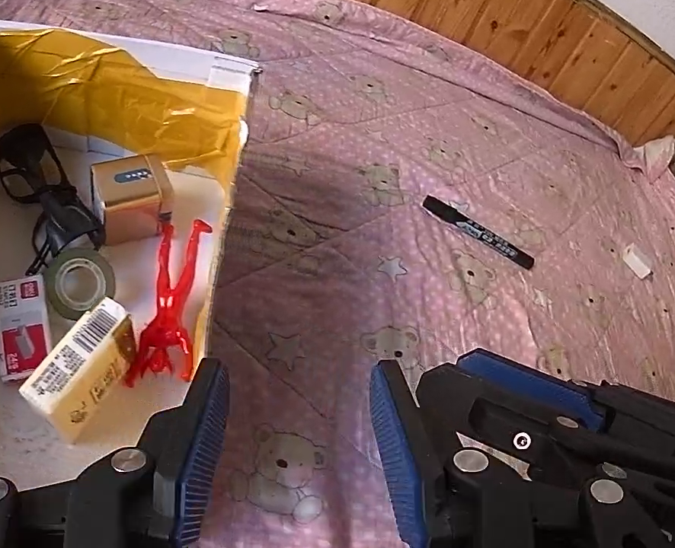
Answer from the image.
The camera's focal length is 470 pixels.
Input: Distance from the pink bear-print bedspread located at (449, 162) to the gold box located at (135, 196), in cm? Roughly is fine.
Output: Approximately 36 cm.
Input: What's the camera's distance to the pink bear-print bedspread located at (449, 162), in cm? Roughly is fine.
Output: Somewhere near 52 cm.
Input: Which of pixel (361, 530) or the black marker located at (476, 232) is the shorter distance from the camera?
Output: Pixel (361, 530) is nearer the lens.
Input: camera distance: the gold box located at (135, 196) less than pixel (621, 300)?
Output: yep
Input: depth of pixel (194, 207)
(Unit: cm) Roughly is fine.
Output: The depth is 35 cm.
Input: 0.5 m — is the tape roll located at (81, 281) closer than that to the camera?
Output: yep
